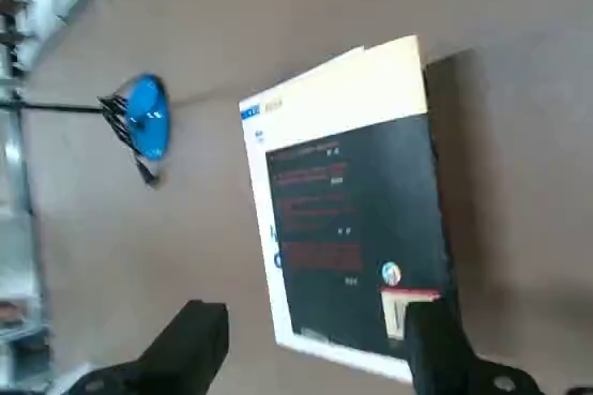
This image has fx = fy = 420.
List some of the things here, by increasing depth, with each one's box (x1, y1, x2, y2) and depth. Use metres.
black and white book: [240, 36, 451, 380], 0.307 m
blue round base: [125, 75, 170, 161], 0.653 m

